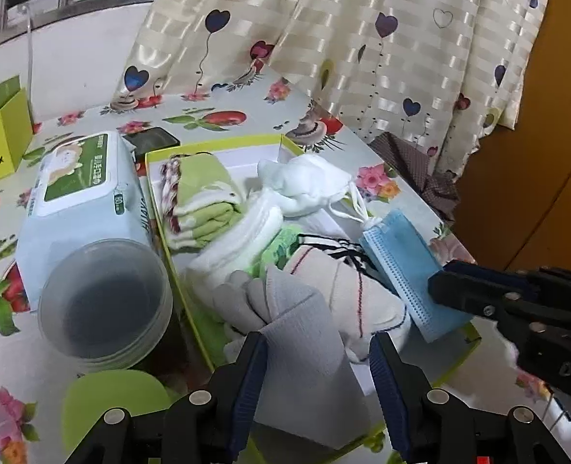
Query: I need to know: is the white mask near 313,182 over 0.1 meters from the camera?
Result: yes
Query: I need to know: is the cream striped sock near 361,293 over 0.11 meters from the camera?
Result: yes
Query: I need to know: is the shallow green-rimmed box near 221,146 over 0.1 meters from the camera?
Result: yes
